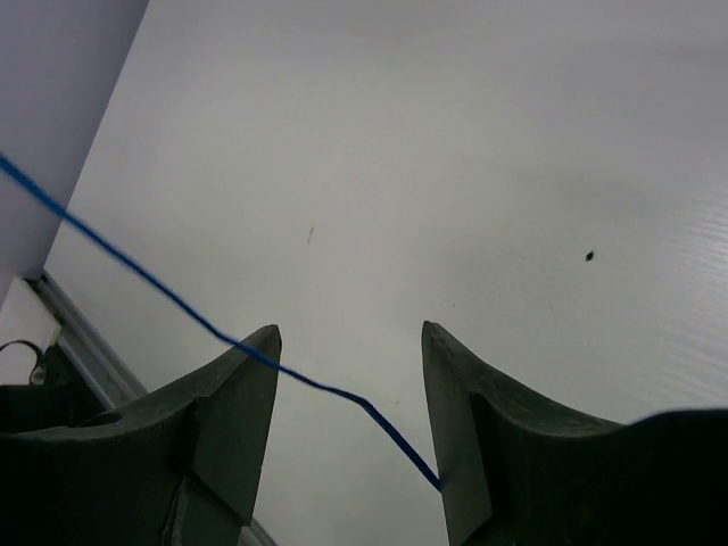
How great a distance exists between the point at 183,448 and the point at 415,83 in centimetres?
27.3

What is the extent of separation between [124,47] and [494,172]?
1.839ft

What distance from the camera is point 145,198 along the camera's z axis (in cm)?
46.1

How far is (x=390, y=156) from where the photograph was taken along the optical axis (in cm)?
28.9

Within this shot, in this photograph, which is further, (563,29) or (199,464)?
(563,29)

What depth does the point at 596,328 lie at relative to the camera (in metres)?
0.201

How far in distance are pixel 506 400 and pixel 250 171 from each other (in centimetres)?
32.9

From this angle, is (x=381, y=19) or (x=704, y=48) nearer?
(x=704, y=48)

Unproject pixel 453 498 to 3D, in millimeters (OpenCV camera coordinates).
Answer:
(19, 48, 96)

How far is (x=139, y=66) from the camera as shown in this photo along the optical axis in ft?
1.758

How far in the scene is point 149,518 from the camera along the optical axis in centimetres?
6.2

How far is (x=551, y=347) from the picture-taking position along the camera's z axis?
211 mm

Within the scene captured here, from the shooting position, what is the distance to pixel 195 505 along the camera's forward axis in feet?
0.246

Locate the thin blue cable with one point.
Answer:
(134, 267)

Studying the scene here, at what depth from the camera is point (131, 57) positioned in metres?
0.555

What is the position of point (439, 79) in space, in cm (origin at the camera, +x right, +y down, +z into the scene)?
(4.6, -12.3, 27.9)

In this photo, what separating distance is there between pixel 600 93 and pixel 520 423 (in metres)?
0.213

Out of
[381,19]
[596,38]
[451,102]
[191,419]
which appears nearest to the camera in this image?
[191,419]
